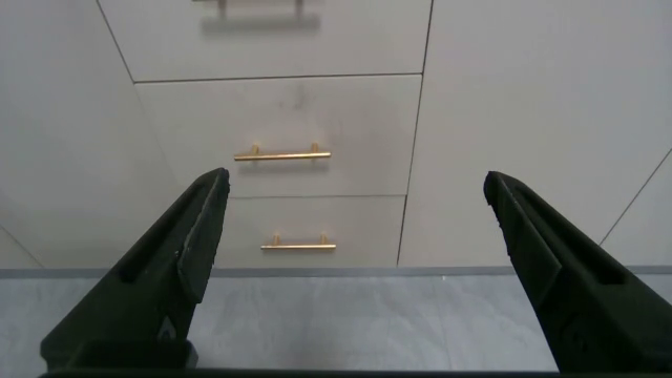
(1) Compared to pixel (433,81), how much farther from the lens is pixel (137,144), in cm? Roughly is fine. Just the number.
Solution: 7
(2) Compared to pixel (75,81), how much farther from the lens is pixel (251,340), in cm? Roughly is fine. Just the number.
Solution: 23
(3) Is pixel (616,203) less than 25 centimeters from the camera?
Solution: No
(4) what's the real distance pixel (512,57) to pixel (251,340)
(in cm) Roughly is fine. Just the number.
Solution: 66
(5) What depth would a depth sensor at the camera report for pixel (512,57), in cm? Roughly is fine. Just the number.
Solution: 42
